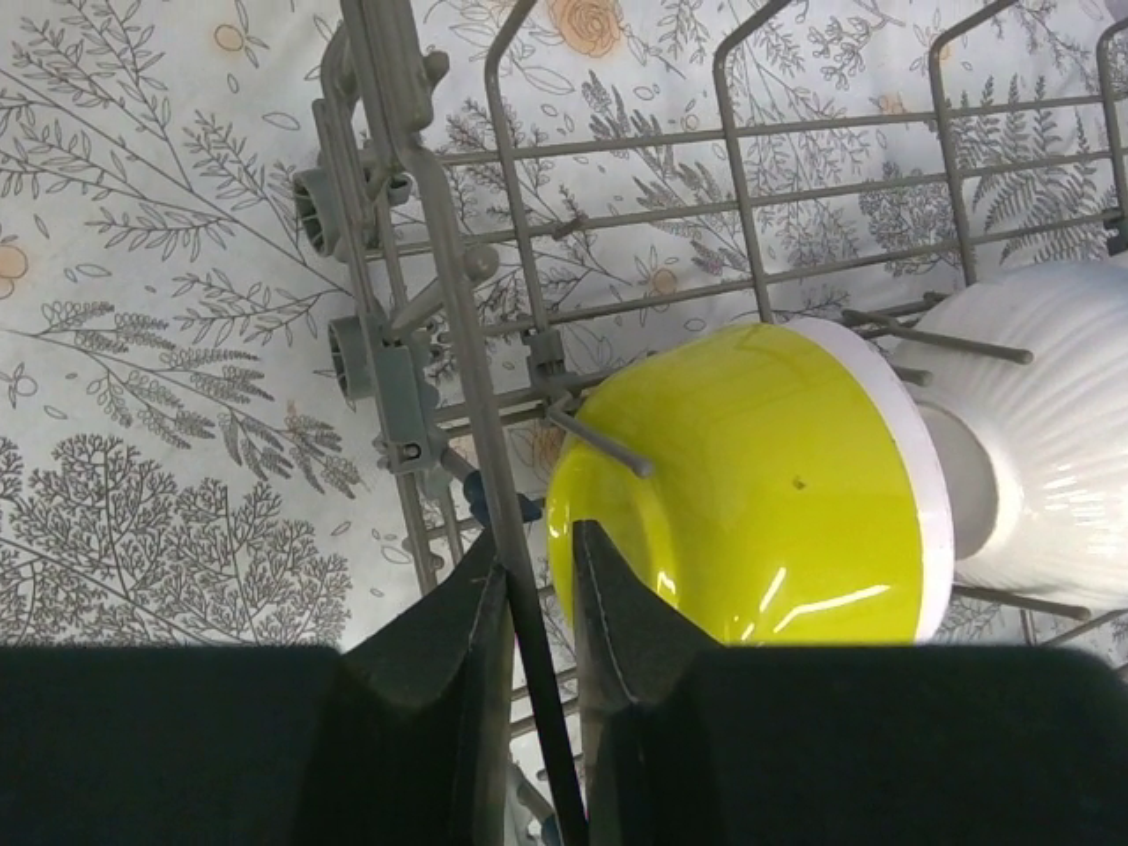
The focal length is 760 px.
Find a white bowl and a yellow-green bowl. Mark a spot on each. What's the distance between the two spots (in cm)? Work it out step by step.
White bowl: at (1098, 439), depth ≈ 20.0 cm
Yellow-green bowl: at (783, 527), depth ≈ 16.2 cm
Gap across the image ≈ 9.7 cm
Depth gap = 20.0 - 16.2 = 3.8 cm
Total distance = √(gap across the image² + depth gap²) = √(9.7² + 3.8²) = 10.4 cm
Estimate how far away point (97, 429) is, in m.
0.230
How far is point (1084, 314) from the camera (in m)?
0.208
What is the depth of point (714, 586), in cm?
16.2
